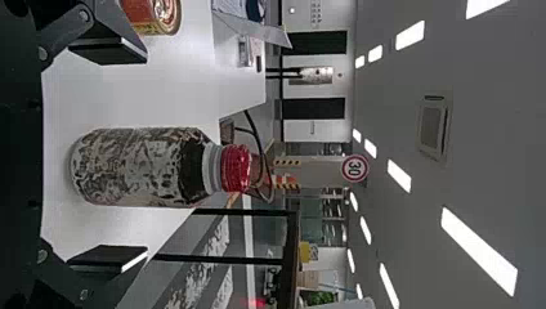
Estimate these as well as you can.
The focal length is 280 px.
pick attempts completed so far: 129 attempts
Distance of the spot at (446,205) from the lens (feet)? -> 10.5
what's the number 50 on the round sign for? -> the sign actually says 30
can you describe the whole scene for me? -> the view is turned sideways and shows a patterned bottle with a red cap on a white table, with black gripper parts at the edge and part of a jar nearby. behind it is a big indoor space with bright ceiling lights, a round speed sign and some yellow and black striped markings.
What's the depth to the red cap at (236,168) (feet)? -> 0.7
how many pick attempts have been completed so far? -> 129 attempts have been completed so far.
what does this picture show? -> a sideways view of a red-capped bottle on a white table in a large indoor space, with black gripper parts at the edge.
